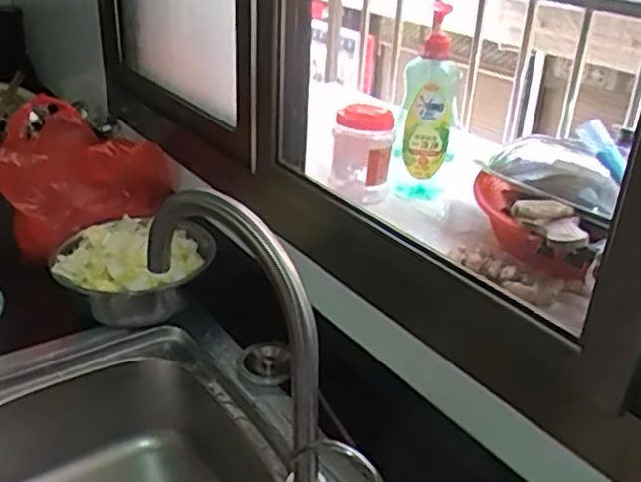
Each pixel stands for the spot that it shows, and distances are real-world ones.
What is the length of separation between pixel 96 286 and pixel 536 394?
1.995 feet

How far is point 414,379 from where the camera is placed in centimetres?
72.8

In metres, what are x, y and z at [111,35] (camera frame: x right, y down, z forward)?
(-0.363, -0.358, 1.155)

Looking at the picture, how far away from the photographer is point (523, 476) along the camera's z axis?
62.4 cm

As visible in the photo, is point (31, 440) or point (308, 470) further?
point (31, 440)

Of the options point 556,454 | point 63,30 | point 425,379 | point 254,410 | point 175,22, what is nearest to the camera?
point 556,454

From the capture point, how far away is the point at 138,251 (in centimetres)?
93.5

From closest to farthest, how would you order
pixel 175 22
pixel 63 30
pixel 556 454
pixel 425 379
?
pixel 556 454, pixel 425 379, pixel 175 22, pixel 63 30

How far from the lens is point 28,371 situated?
0.888m

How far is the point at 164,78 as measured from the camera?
3.479 feet

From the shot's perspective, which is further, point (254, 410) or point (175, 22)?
point (175, 22)

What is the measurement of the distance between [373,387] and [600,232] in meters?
0.309

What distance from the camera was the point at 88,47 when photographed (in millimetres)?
1367

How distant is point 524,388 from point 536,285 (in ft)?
0.573

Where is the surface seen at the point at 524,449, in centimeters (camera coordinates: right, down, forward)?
(18.9, 19.3, 61.5)

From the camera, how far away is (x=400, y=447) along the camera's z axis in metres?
0.762

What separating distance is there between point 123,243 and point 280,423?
34.3 cm

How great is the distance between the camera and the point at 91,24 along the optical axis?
1.362m

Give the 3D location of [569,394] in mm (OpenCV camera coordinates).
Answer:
(205, 126, 545)

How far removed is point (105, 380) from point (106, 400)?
0.027 meters

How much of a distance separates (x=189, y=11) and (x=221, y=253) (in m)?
0.356

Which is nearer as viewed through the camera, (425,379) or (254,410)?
(425,379)

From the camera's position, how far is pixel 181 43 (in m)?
0.993
